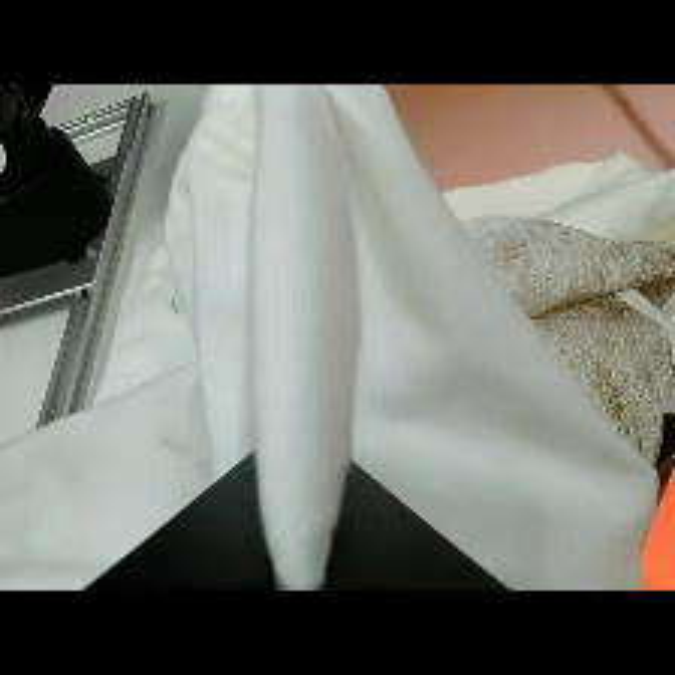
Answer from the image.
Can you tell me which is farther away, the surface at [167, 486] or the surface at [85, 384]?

The surface at [85, 384]

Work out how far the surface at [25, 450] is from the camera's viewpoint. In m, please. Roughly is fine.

0.47 m

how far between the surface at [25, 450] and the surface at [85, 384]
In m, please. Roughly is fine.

0.07 m

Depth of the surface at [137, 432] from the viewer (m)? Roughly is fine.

0.45 m

